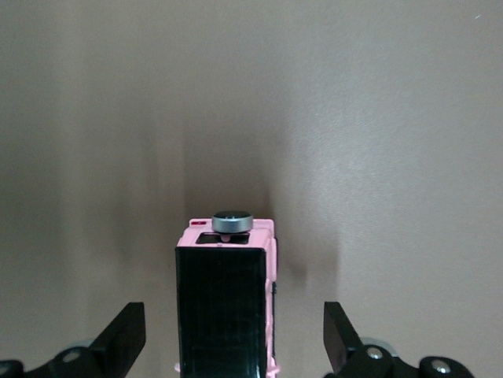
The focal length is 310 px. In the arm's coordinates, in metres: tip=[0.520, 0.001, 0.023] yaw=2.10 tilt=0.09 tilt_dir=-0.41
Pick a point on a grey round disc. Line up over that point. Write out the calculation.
Grey round disc: at (233, 222)
Going straight down, the gripper lands at: (234, 307)
Gap right in the picture: about 0.002 m
Gap up in the picture: about 0.049 m
Picture right, in the arm's axes = (cos(yaw), sin(yaw)) = (cos(2.10), sin(2.10)) = (-0.505, 0.863)
Picture up, in the arm's axes = (-sin(yaw), cos(yaw)) = (-0.863, -0.505)
Move = gap right * picture right + gap up * picture up = 0.002 * (-0.505, 0.863) + 0.049 * (-0.863, -0.505) = (-0.043, -0.023) m
New position = tip + move = (0.520, 0.001) + (-0.043, -0.023) = (0.477, -0.022) m
Distance to move = sqrt((-0.043)^2 + (-0.023)^2) = 0.049 m
Already lined up (within 0.02 m)? 0.049 >= 0.02, so no
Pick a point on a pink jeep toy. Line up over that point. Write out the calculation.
Pink jeep toy: at (229, 307)
Going straight down, the gripper lands at: (234, 307)
Gap right in the picture: about 0.001 m
Gap up in the picture: about 0.013 m
Picture right, in the arm's axes = (cos(yaw), sin(yaw)) = (cos(2.10), sin(2.10)) = (-0.505, 0.863)
Picture up, in the arm's axes = (-sin(yaw), cos(yaw)) = (-0.863, -0.505)
Move = gap right * picture right + gap up * picture up = 0.001 * (-0.505, 0.863) + 0.013 * (-0.863, -0.505) = (-0.012, -0.006) m
New position = tip + move = (0.520, 0.001) + (-0.012, -0.006) = (0.508, -0.005) m
Distance to move = sqrt((-0.012)^2 + (-0.006)^2) = 0.013 m
Already lined up (within 0.02 m)? 0.013 < 0.02, so yes
